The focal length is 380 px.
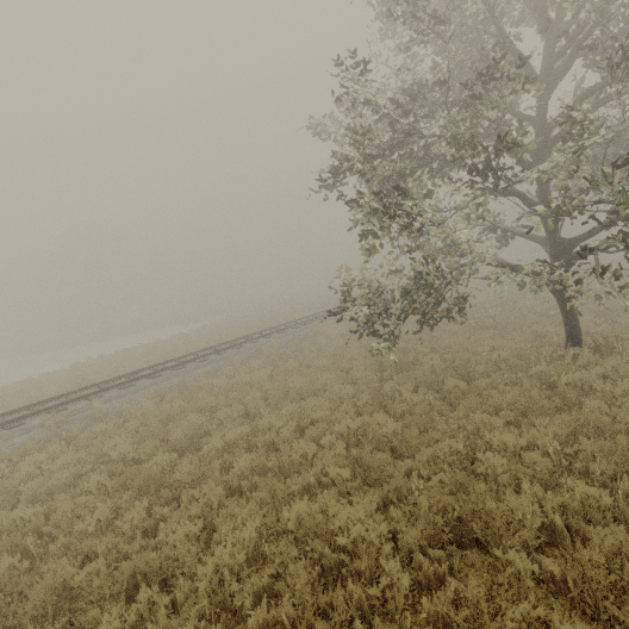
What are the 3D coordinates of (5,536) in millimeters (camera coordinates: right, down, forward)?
(-4807, 3437, 6100)

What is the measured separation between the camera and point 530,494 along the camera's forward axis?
210 inches

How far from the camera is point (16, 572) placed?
5.74m

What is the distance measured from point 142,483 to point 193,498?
1.07m

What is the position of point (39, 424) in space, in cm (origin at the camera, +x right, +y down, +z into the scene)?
(-865, 344, 1219)

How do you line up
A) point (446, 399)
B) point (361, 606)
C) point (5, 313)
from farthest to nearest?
point (5, 313)
point (446, 399)
point (361, 606)

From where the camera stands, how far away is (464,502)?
5303 millimetres

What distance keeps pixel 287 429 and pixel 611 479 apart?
6.25 m

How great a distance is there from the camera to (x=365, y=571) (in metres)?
4.65

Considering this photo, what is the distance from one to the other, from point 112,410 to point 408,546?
37.3ft

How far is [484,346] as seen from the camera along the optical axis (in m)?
12.8

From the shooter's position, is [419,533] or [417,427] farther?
[417,427]

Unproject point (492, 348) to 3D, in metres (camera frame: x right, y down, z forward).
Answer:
(6.06, 1.13, 13.06)

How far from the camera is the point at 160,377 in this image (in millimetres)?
15986

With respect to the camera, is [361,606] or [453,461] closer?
[361,606]

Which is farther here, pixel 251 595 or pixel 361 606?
pixel 251 595

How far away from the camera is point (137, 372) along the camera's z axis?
17.4 meters

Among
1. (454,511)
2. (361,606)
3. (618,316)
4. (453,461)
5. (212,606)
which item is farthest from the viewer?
(618,316)
